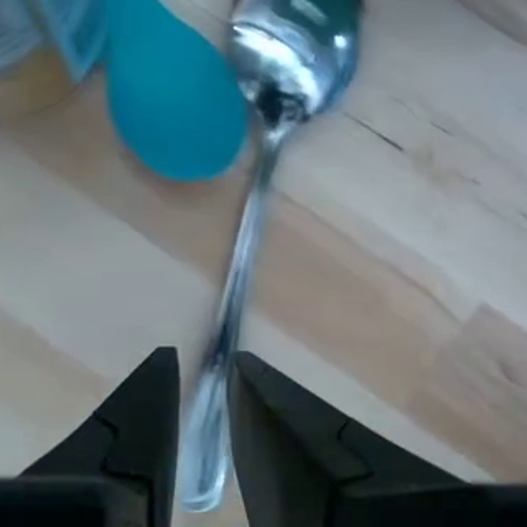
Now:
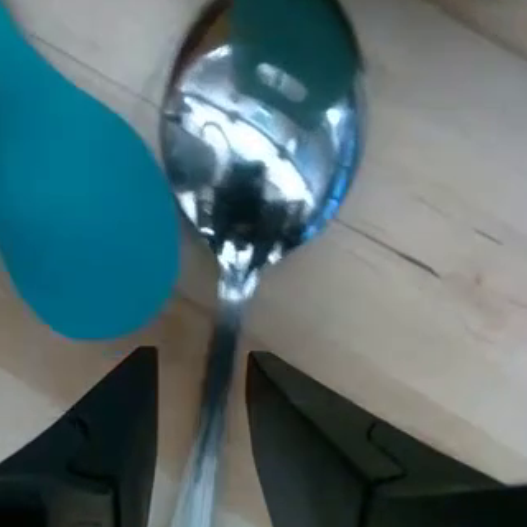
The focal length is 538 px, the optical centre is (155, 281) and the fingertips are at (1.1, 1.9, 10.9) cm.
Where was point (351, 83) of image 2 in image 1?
[354, 17]
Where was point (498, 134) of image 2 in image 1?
[451, 60]
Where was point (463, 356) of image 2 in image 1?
[422, 208]
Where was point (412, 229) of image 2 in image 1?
[390, 120]
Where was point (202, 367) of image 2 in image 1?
[237, 218]
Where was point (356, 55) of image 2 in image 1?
out of view
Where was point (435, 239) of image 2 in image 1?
[405, 128]
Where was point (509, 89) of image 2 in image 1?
[460, 31]
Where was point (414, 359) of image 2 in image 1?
[386, 210]
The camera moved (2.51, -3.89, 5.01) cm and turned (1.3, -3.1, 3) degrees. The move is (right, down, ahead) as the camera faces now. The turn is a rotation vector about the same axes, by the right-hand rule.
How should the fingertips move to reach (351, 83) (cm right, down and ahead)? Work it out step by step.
In image 1: (354, 17)
Lens distortion: small
Without the rotation = (354, 17) rotated by (-1.3, 3.1, -3) degrees = (371, 16)
Disparity in y = 16 − 83 = -67 px
Pixels from centre = 16 − 281 = -265 px
Depth = (focal length × move down − pixels from centre × move ahead) ÷ disparity = (538 × (-3.89) − (-265) × 5.01) ÷ (-67) = (-2092.82 − (-1327.65)) ÷ (-67) = -765.17 ÷ (-67) = 11.4 cm
Right of the camera = (x − centre x) × depth ÷ focal length = (351 − 155) × 11.4 ÷ 538 = 4.2 cm
Down from the camera = (y − centre y) × depth ÷ focal length = (83 − 281) × 11.4 ÷ 538 = -4.2 cm
From the fingertips = (right, down, depth) − fingertips = (4.2, -4.2, 11.4) − (1.1, 1.9, 10.9) = (3.1, -6.1, 0.5) cm
Would the fingertips close on that exact spot? no
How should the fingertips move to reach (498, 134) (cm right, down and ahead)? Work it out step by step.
In image 1: (451, 60)
Lens distortion: small
Without the rotation = (451, 60) rotated by (-1.3, 3.1, -3) degrees = (475, 51)
Disparity in y = 51 − 134 = -83 px
Pixels from centre = 51 − 281 = -230 px
Depth = (focal length × move down − pixels from centre × move ahead) ÷ disparity = (538 × (-3.89) − (-230) × 5.01) ÷ (-83) = (-2092.82 − (-1152.3)) ÷ (-83) = -940.52 ÷ (-83) = 11.3 cm
Right of the camera = (x − centre x) × depth ÷ focal length = (498 − 155) × 11.3 ÷ 538 = 7.2 cm
Down from the camera = (y − centre y) × depth ÷ focal length = (134 − 281) × 11.3 ÷ 538 = -3.1 cm
From the fingertips = (right, down, depth) − fingertips = (7.2, -3.1, 11.3) − (1.1, 1.9, 10.9) = (6.1, -5.0, 0.4) cm
Would the fingertips close on that exact spot? no
